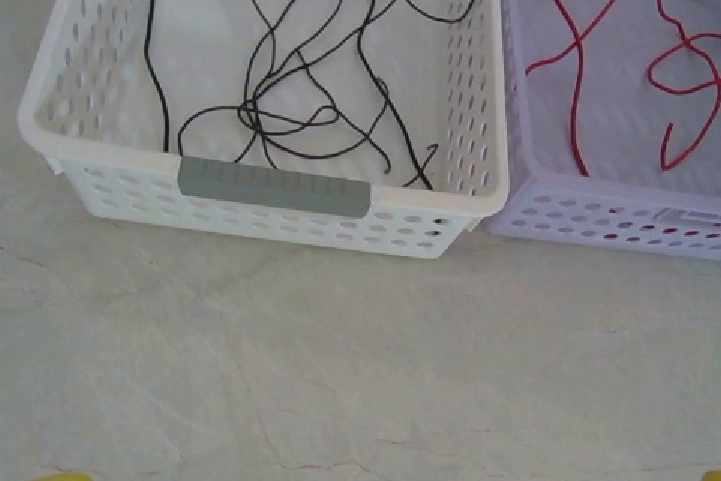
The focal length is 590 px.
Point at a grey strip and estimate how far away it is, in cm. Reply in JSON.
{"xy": [201, 179], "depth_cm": 24.0}
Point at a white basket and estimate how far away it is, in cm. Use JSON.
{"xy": [92, 116], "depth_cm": 29.6}
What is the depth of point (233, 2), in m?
0.38
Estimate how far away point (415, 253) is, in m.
0.33
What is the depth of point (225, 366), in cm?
29.6
